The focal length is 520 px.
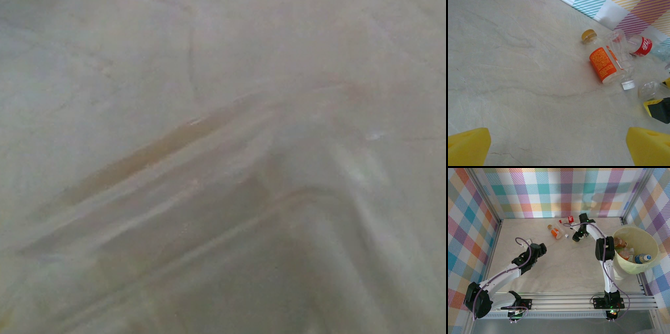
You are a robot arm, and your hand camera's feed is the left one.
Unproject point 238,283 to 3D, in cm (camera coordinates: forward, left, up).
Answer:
(11.1, -0.3, -2.4)

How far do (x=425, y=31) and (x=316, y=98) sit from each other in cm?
2.9

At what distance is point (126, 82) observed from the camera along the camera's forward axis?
103 mm

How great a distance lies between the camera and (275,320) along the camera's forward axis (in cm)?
11.3

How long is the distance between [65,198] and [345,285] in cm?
6.2

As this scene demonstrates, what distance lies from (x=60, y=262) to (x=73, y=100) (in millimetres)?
32

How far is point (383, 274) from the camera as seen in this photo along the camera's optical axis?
11.4cm

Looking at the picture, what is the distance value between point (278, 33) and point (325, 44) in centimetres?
1.0

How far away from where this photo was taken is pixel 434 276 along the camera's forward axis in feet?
0.378

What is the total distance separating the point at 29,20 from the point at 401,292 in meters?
0.097

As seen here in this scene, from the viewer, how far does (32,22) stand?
100mm

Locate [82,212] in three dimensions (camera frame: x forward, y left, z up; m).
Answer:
(0.106, 0.028, -0.009)

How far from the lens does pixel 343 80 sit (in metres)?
0.107

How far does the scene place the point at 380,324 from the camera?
4.54 inches

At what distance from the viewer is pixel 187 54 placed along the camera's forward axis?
0.340 feet

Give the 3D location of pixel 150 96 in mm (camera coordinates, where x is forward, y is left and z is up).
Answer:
(104, 14, 14)

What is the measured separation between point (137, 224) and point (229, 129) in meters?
0.027

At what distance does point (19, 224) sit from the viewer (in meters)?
0.105
